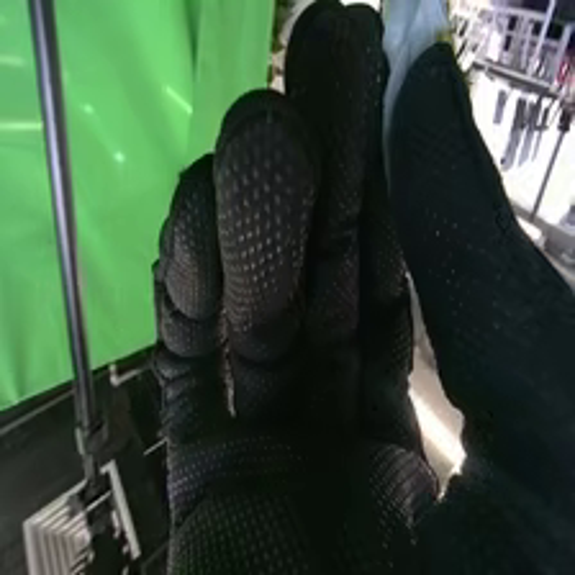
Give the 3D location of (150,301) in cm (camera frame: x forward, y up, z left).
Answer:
(131.7, -4.1, 63.8)

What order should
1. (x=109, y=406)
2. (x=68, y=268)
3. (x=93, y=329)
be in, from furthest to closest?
(x=109, y=406)
(x=93, y=329)
(x=68, y=268)

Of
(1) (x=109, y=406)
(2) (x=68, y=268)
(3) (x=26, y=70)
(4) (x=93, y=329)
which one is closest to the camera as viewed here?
(2) (x=68, y=268)

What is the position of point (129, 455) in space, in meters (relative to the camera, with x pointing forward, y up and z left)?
(2.194, -0.729, 1.224)

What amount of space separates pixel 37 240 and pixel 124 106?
0.383 meters

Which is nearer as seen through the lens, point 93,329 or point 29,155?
point 29,155

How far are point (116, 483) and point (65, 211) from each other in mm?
2218

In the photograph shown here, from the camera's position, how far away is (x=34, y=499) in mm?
1862

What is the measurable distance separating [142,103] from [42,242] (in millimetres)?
431

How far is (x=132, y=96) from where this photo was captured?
1.054 metres

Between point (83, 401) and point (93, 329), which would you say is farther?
point (93, 329)

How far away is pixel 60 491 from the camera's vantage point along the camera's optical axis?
190.0 cm

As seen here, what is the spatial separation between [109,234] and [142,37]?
0.439 metres

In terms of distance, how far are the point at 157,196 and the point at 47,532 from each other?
4.968 ft

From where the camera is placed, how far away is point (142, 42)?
102.7cm

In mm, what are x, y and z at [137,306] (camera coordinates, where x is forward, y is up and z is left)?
(1281, -52, 679)

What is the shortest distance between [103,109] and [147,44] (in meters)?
0.200

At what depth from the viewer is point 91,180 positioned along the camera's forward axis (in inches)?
40.84

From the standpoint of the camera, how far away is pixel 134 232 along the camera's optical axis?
1191 mm

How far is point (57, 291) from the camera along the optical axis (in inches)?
41.31

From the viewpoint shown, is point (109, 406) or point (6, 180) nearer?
point (6, 180)

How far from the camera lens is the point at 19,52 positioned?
831mm

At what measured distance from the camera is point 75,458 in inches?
79.57
